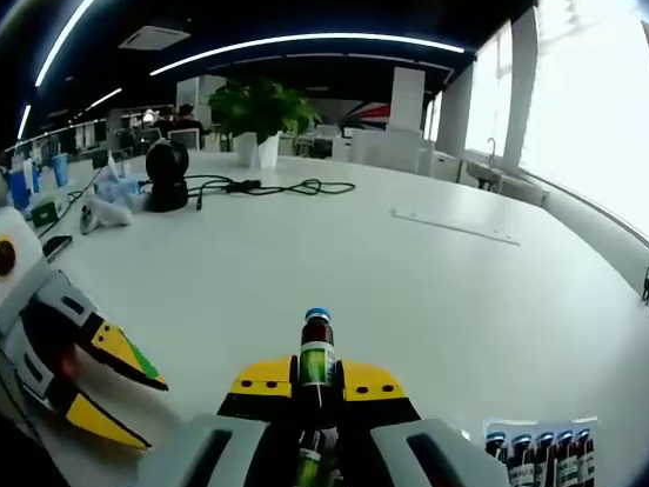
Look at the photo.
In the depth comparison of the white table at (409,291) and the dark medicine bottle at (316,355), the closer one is the dark medicine bottle.
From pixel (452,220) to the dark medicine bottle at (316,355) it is 0.491 metres.
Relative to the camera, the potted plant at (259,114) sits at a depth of 0.675 metres.
